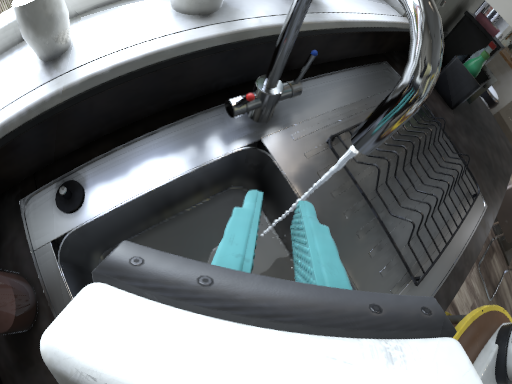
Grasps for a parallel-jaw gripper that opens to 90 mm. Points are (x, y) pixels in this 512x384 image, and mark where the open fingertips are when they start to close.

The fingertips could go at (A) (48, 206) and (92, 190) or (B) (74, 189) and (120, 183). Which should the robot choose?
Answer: A

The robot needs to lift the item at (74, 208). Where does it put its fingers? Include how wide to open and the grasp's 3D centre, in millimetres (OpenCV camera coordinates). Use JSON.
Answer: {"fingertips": [[56, 215], [83, 177]], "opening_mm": 72, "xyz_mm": [-277, 6, 314]}

